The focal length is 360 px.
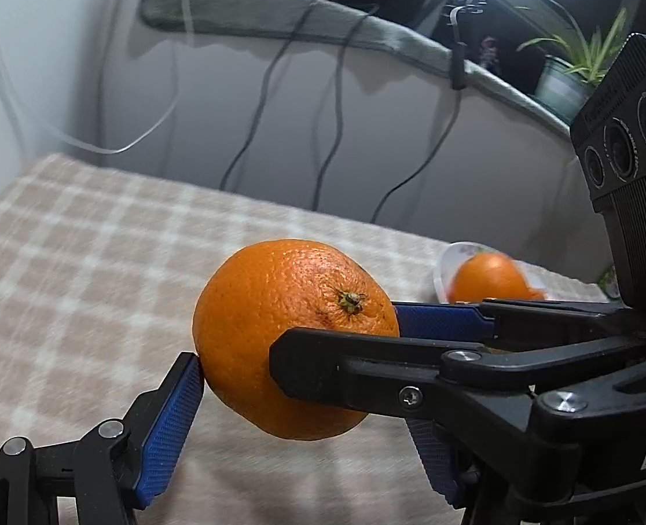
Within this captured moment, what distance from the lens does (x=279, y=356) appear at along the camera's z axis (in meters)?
0.088

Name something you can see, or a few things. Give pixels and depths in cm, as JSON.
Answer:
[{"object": "potted plant", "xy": [566, 71], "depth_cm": 44.4}, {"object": "checked cloth", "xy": [63, 273], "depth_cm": 18.6}, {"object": "large orange", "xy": [268, 295], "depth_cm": 10.2}, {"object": "ledge", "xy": [248, 4], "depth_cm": 33.3}]

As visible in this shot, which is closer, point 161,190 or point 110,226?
point 110,226

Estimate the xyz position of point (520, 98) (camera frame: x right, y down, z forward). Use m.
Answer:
(0.306, -0.250, 0.444)

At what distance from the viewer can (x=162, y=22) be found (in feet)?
1.052

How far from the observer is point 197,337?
0.358 ft

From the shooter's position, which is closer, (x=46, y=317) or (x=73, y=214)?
(x=46, y=317)

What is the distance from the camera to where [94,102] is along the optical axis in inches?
14.67

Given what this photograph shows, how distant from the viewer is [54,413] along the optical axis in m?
0.126

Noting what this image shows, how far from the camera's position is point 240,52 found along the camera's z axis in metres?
0.379

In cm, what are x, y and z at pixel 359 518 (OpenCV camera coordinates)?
(2.1, 12.7, 14.4)

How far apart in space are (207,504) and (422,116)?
0.501 meters

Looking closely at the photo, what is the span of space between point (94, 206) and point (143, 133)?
242 mm

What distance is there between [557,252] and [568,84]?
0.374 meters

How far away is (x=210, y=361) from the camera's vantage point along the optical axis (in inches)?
4.07

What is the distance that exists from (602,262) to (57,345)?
1073mm

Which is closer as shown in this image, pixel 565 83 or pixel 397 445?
pixel 397 445

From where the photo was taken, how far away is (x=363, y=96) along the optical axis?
1.440 feet
